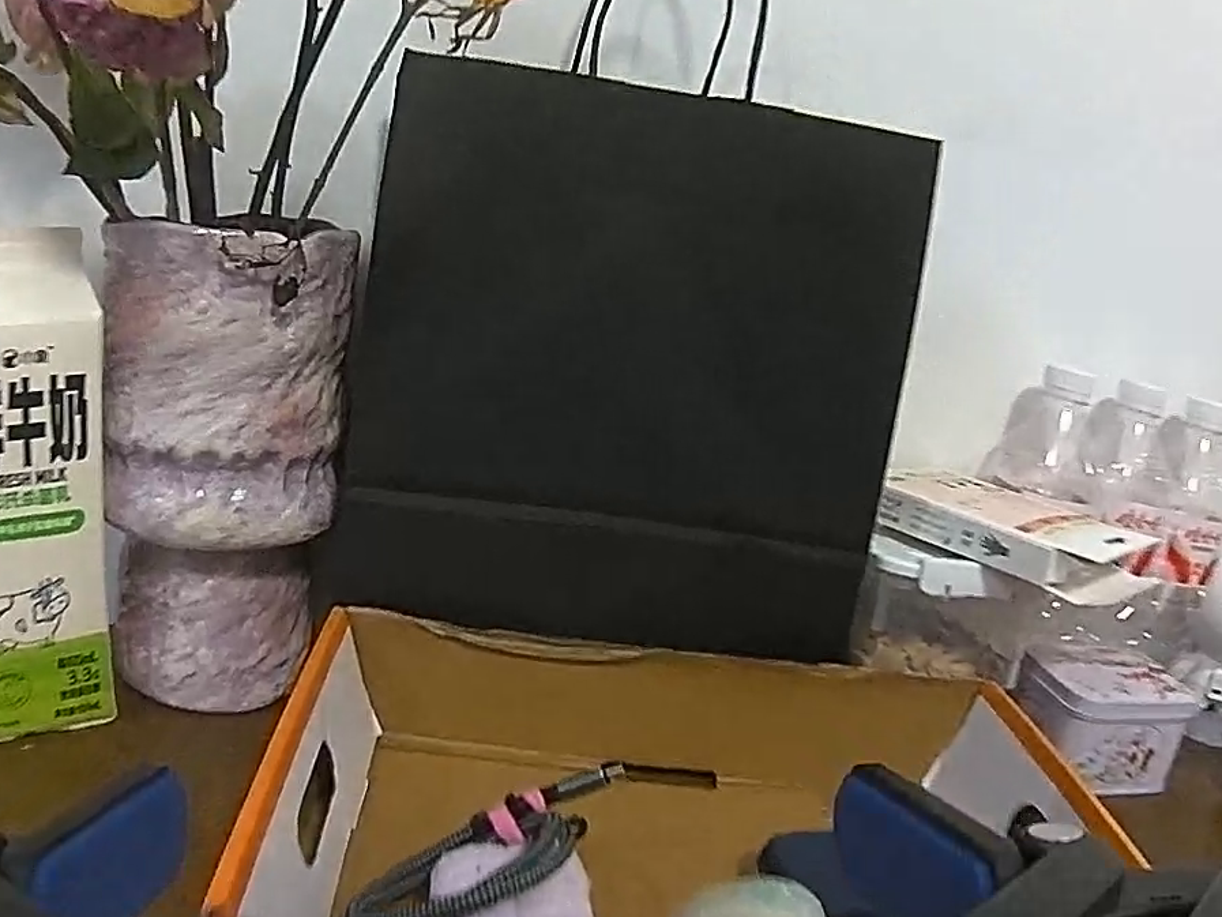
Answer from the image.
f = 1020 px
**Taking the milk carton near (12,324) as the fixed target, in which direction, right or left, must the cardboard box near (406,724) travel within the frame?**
left

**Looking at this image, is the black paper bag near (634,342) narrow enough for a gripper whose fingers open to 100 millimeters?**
no

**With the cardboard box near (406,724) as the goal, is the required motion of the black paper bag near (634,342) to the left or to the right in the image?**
left

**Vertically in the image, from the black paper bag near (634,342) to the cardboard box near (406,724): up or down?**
down

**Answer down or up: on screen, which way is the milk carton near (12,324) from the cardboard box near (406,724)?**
up

